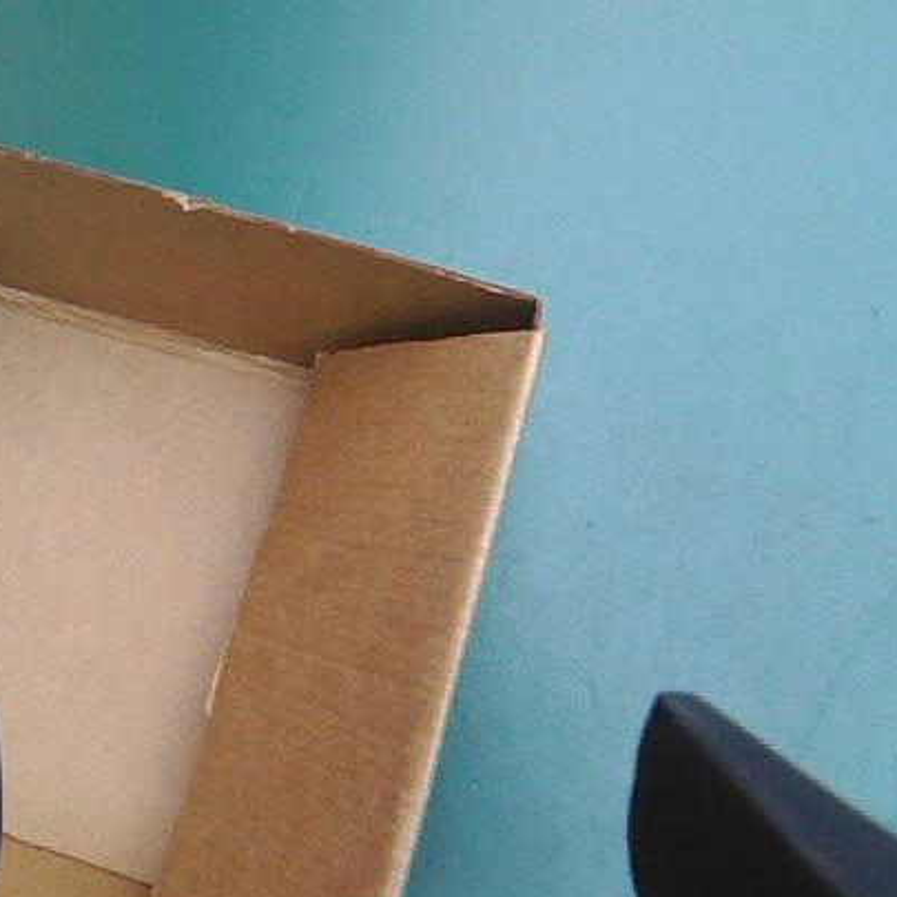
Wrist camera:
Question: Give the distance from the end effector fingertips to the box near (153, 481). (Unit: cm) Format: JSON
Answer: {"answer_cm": 26}

